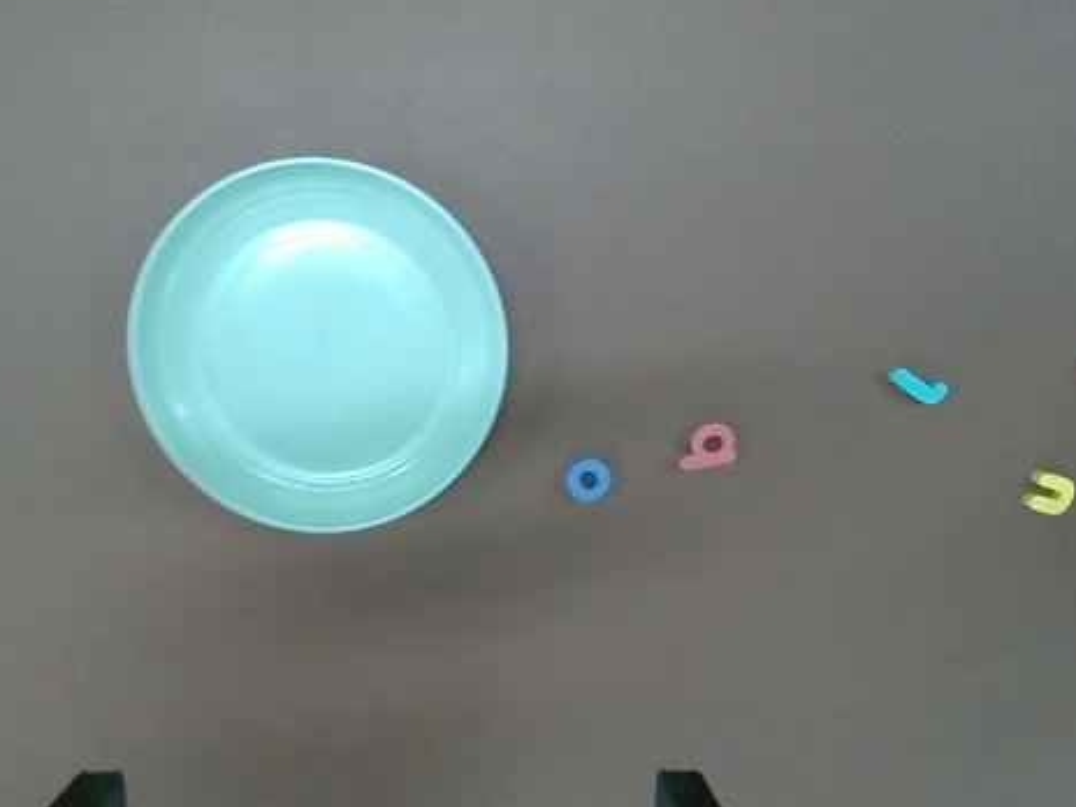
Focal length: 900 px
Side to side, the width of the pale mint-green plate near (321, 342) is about 197 millimeters.
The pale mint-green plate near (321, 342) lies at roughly 490 millimeters from the camera.
